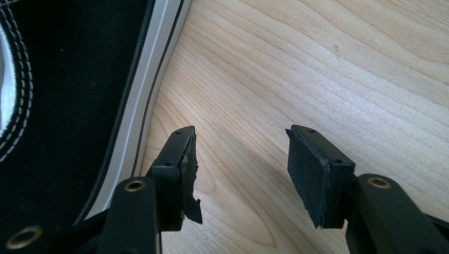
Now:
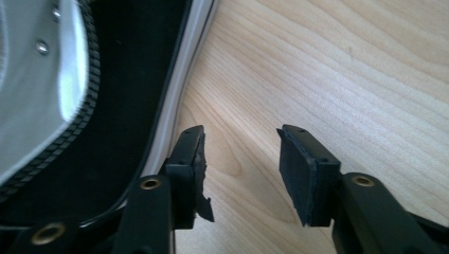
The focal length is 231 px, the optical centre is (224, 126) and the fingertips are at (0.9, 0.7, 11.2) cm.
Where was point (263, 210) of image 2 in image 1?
[238, 231]
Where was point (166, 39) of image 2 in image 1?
[123, 44]
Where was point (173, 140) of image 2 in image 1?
[139, 154]
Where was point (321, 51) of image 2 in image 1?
[303, 50]
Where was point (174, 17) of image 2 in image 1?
[132, 18]
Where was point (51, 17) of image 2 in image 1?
out of view
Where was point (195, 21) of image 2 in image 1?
[160, 21]
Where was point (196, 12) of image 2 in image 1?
[161, 11]
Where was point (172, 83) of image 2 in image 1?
[132, 93]
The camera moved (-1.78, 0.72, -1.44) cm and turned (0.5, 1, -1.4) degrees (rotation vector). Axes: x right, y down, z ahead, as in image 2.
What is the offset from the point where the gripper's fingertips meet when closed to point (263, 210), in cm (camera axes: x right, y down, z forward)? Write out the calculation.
In image 1: (238, 231)
Lens distortion: small
Without the rotation = (238, 231) rotated by (-0.5, -1, 1.4) degrees = (231, 234)
Shift in x = 231 − 263 = -32 px
Pixels from centre = 231 − 224 = 7 px
Depth = (focal length × move right − pixels from centre × move ahead) / shift = (231 × (-1.78) − 7 × (-1.44)) / (-32) = (-411.18 − (-10.08)) / (-32) = -401.1 / (-32) = 12.5 cm
Right of the camera = (x − centre x) × depth / focal length = (263 − 224) × 12.5 / 231 = 2.1 cm
Down from the camera = (y − centre y) × depth / focal length = (210 − 126) × 12.5 / 231 = 4.5 cm
From the fingertips = (right, down, depth) − fingertips = (2.1, 4.5, 12.5) − (0.9, 0.7, 11.2) = (1.2, 3.8, 1.3) cm
Would the fingertips close on that exact spot? no
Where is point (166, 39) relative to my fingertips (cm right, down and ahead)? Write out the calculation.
In image 1: (123, 44)
Lens distortion: small
Without the rotation = (123, 44) rotated by (-0.5, -1, 1.4) degrees = (121, 43)
Shift in x = 121 − 166 = -45 px
Pixels from centre = 121 − 224 = -103 px
Depth = (focal length × move right − pixels from centre × move ahead) / shift = (231 × (-1.78) − (-103) × (-1.44)) / (-45) = (-411.18 − 148.32) / (-45) = -559.5 / (-45) = 12.4 cm
Right of the camera = (x − centre x) × depth / focal length = (166 − 224) × 12.4 / 231 = -3.1 cm
Down from the camera = (y − centre y) × depth / focal length = (39 − 126) × 12.4 / 231 = -4.7 cm
From the fingertips = (right, down, depth) − fingertips = (-3.1, -4.7, 12.4) − (0.9, 0.7, 11.2) = (-4.0, -5.4, 1.2) cm
Would the fingertips close on that exact spot? no
